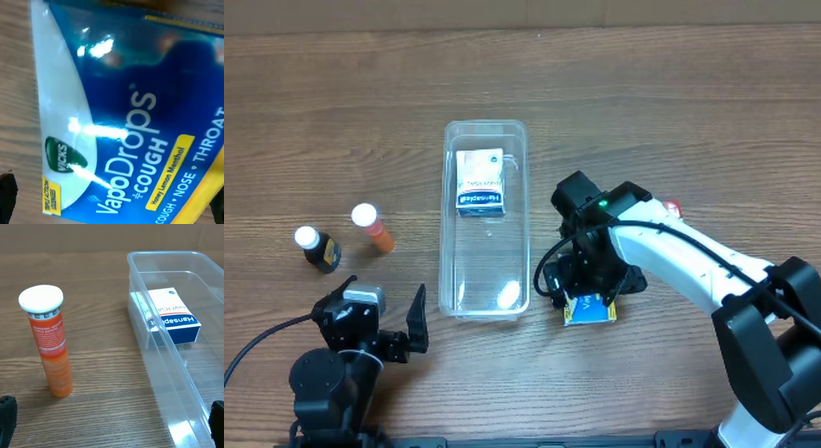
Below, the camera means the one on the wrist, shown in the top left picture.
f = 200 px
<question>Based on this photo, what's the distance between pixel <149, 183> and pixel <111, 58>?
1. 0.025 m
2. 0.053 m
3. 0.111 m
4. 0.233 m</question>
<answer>2. 0.053 m</answer>
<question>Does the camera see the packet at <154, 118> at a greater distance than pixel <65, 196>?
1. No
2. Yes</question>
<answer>1. No</answer>
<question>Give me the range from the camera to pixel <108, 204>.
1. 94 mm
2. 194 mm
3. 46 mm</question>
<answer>1. 94 mm</answer>
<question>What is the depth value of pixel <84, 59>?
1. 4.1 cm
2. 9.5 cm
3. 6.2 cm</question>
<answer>3. 6.2 cm</answer>
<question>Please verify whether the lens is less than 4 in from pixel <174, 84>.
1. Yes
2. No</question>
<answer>1. Yes</answer>
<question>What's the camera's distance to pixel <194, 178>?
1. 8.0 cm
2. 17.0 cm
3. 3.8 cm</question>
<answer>1. 8.0 cm</answer>
